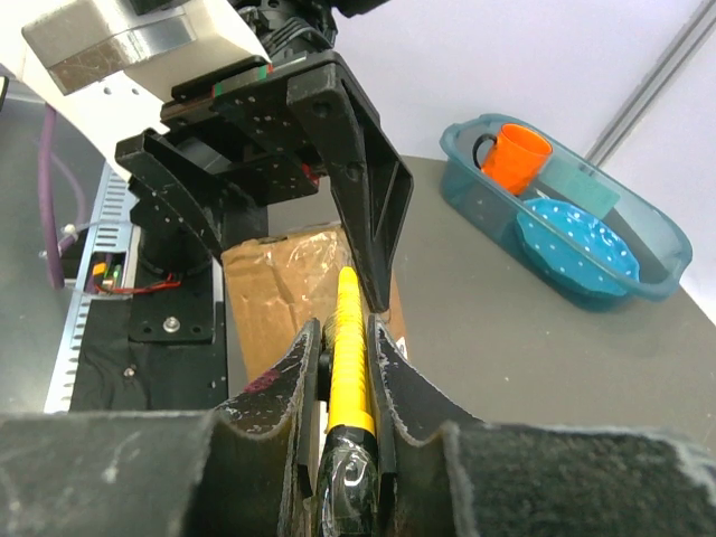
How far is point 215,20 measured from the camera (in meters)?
0.164

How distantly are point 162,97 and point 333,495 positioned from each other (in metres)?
0.194

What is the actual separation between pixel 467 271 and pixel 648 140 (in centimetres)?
51.3

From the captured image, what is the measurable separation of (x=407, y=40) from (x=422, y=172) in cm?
19.3

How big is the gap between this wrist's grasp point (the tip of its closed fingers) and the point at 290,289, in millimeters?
70

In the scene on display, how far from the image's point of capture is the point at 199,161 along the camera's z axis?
0.236 m

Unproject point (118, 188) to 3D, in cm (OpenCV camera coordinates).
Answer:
(-26.9, -9.4, 48.7)

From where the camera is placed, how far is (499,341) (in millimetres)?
504

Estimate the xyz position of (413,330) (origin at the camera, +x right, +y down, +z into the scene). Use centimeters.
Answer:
(6.0, 6.3, 47.6)

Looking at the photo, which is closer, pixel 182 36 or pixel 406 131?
pixel 182 36

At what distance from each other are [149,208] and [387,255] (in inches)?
8.42

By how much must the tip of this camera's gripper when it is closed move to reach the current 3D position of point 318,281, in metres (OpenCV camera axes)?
(-0.015, -0.016, 0.061)

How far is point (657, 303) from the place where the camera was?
0.652 metres

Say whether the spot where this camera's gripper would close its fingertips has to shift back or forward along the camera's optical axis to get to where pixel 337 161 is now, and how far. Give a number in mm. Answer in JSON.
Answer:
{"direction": "forward", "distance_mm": 45}

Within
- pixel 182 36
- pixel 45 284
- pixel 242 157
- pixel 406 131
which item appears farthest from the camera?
pixel 406 131

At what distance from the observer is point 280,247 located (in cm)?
21.1

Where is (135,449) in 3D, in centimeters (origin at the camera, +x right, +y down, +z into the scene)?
(-1.6, 1.3, 3.2)

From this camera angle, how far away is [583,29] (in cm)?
67.9

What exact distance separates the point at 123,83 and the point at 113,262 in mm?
172

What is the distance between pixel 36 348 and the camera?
344 millimetres

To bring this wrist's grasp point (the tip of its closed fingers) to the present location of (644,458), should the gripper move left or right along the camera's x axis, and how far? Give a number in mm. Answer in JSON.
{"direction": "right", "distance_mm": 25}

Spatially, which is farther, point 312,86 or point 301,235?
point 301,235

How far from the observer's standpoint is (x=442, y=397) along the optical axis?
86mm

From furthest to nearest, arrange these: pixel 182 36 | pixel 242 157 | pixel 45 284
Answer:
pixel 45 284, pixel 242 157, pixel 182 36

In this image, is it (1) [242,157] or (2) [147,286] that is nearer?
(1) [242,157]

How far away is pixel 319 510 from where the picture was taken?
0.271 ft

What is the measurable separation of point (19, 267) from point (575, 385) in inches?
22.56
